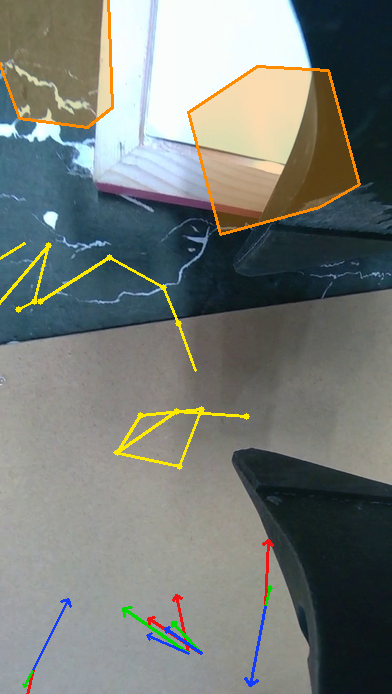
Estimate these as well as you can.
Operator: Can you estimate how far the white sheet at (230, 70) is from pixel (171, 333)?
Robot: 4.0 in.
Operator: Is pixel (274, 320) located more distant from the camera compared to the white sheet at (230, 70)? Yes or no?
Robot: Yes.
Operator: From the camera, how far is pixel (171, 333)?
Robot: 6.1 in.
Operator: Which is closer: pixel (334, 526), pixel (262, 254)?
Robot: Pixel (334, 526).
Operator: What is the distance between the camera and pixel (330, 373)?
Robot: 6.9 in.
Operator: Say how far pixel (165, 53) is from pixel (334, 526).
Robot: 6.2 in.
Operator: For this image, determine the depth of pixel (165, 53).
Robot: 4.9 in.
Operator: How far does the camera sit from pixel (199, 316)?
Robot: 6.1 in.
